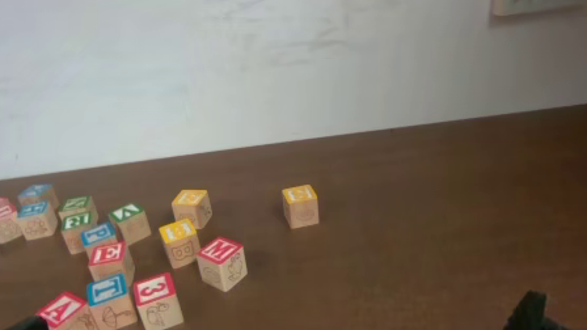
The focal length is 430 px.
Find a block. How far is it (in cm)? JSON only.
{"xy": [155, 295], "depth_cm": 32.8}
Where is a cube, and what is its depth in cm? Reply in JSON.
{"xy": [112, 307], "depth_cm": 32.8}
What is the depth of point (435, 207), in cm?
43.6
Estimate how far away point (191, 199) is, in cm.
44.9
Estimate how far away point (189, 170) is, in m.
0.584
